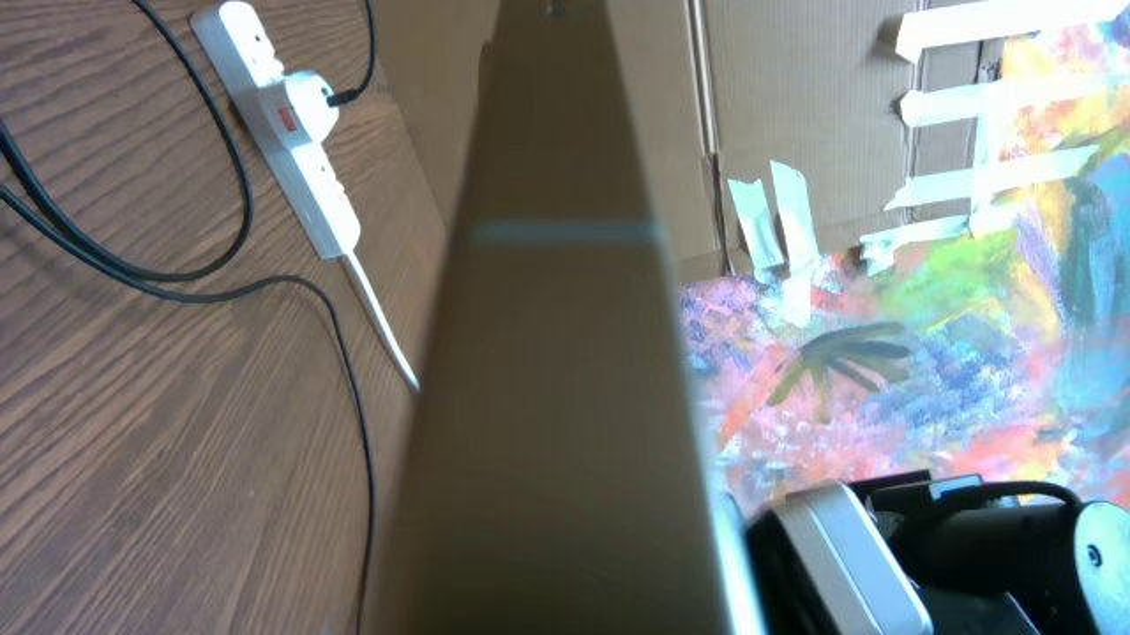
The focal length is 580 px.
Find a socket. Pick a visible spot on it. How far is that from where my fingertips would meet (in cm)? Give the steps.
Where the fingertips would meet: pixel (560, 521), depth ≈ 9.5 cm
Socket: pixel (288, 115), depth ≈ 42.4 cm
Forward = object depth − fingertip depth = 42.4 − 9.5 = 32.9 cm
Right of the fingertips ≈ -20.6 cm
Down from the fingertips ≈ -18.5 cm
Distance = √(forward² + right² + down²) = √(32.9² + (-20.6)² + (-18.5)²) = 43.0 cm
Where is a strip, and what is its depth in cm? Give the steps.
Pixel: (1049, 166)
Opposite edges: (893, 195), (1084, 161)
Apparent span = √((1084 − 893)² + (195 − 161)²) = 194 px
True span ≈ 31.7 cm
Distance = focal length × true span / apparent span = 580 × 31.7 / 194 = 94.8 cm
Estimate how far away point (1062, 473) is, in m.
1.375
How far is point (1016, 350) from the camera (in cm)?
115.6
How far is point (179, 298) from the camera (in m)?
0.334
